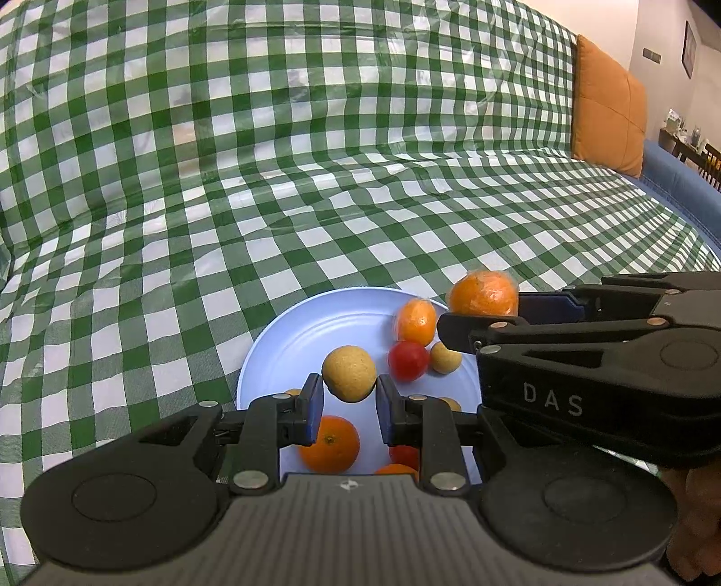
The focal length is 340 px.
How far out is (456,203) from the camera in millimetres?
468

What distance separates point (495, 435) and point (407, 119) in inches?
24.18

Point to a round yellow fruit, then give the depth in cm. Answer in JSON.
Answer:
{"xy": [349, 373], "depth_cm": 14.6}

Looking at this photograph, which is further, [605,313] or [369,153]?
[369,153]

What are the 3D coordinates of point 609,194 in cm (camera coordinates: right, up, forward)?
(66.6, 27.6, 64.4)

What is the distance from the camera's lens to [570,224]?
1.619ft

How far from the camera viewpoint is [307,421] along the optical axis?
103mm

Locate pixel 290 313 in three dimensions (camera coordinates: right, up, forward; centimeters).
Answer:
(-4.9, -1.0, 26.7)

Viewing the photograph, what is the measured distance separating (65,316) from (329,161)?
450 millimetres

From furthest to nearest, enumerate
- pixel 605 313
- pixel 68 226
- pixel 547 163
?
pixel 547 163 > pixel 68 226 > pixel 605 313

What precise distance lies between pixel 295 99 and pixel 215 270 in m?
0.31

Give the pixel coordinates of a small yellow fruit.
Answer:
[445,357]

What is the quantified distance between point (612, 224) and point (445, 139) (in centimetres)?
39.6

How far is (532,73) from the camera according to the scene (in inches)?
24.52

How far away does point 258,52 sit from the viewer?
387 millimetres

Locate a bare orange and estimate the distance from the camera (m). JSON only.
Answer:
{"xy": [330, 443], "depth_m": 0.187}

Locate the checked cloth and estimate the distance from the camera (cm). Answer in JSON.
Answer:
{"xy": [315, 180], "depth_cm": 46.6}

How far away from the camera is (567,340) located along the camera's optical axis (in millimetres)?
94

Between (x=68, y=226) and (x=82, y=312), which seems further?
(x=68, y=226)

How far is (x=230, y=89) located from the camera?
400mm

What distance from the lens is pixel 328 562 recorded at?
0.04m

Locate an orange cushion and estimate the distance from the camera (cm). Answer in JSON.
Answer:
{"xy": [608, 112], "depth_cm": 69.4}

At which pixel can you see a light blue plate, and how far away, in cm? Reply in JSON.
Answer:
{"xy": [280, 342], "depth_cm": 25.7}
